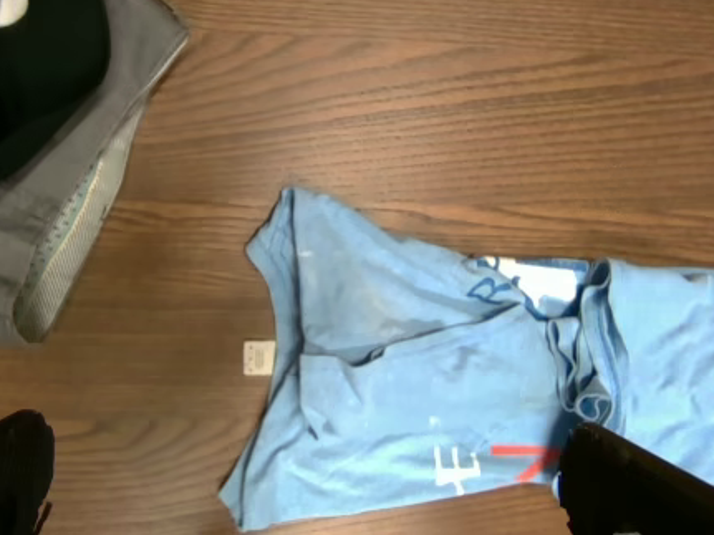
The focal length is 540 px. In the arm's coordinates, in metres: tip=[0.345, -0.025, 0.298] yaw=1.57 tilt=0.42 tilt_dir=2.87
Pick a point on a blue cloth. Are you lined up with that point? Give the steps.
Blue cloth: at (453, 355)
Spot straight below the gripper: (259, 275)
Error right in the image ~ 0.140 m
Error up in the image ~ -0.055 m
Image right, in the arm's axes = (cos(yaw), sin(yaw)) = (cos(1.57), sin(1.57)) = (0.001, 1.000)
Image up, in the arm's axes = (-sin(yaw), cos(yaw)) = (-1.000, 0.001)
Move = error right * image right + error up * image up = 0.140 * (0.001, 1.000) + (-0.055) * (-1.000, 0.001) = (0.055, 0.140) m
Target = tip + move = (0.345, -0.025) + (0.055, 0.140) = (0.400, 0.115) m
Length of the move = sqrt(0.055**2 + 0.140**2) = 0.150 m
Lined up (within 0.02 m)? 0.150 >= 0.02, so no
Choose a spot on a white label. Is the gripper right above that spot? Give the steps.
White label: at (259, 350)
Spot straight below the gripper: (259, 275)
Error right in the image ~ 0.000 m
Error up in the image ~ -0.056 m
Image right, in the arm's axes = (cos(yaw), sin(yaw)) = (cos(1.57), sin(1.57)) = (0.001, 1.000)
Image up, in the arm's axes = (-sin(yaw), cos(yaw)) = (-1.000, 0.001)
Move = error right * image right + error up * image up = 0.000 * (0.001, 1.000) + (-0.056) * (-1.000, 0.001) = (0.056, 0.000) m
Target = tip + move = (0.345, -0.025) + (0.056, 0.000) = (0.401, -0.025) m
Length of the move = sqrt(0.056**2 + 0.000**2) = 0.056 m
Lined up (within 0.02 m)? 0.056 >= 0.02, so no
